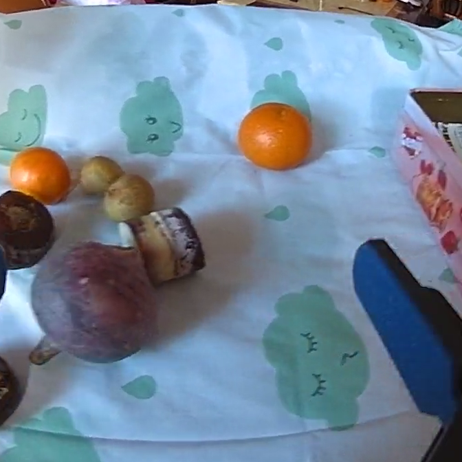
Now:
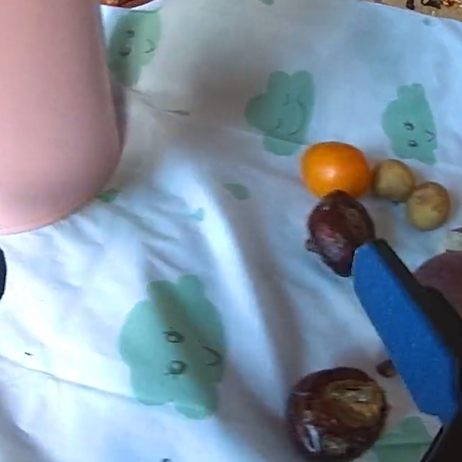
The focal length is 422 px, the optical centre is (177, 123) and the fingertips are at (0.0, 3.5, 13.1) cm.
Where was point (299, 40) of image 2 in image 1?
[40, 56]
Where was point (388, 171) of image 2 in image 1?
[86, 169]
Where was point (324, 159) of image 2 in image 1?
[19, 164]
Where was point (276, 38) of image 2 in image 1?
[20, 58]
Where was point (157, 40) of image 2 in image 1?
out of view
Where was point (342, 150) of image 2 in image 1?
[34, 153]
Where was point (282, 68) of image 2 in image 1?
[20, 85]
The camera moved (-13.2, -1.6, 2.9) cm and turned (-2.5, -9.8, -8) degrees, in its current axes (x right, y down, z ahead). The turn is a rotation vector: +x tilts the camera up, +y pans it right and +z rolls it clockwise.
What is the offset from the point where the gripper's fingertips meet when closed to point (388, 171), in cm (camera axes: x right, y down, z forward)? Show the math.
In image 1: (86, 169)
Lens distortion: too large to triangulate
Estimated depth ≈ 21.5 cm
Right of the camera ≈ 11.8 cm
Down from the camera ≈ 2.7 cm
Offset = (right, down, depth) - fingertips = (11.8, 2.7, 21.5) - (0.0, 3.5, 13.1) = (11.8, -0.8, 8.4) cm
If I closed now, would that point be between the fingertips? no
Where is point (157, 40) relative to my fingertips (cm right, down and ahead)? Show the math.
In image 1: out of view, so can't triangulate
Estimated depth ≈ 29.7 cm
Right of the camera = (x - centre x) × depth / focal length = (157 - 177) × 29.7 / 422 = -1.4 cm
Down from the camera = (y - centre y) × depth / focal length = (40 - 123) × 29.7 / 422 = -5.8 cm
Offset = (right, down, depth) - fingertips = (-1.4, -5.8, 29.7) - (0.0, 3.5, 13.1) = (-1.4, -9.3, 16.6) cm
If I closed now, would that point be between the fingertips? no
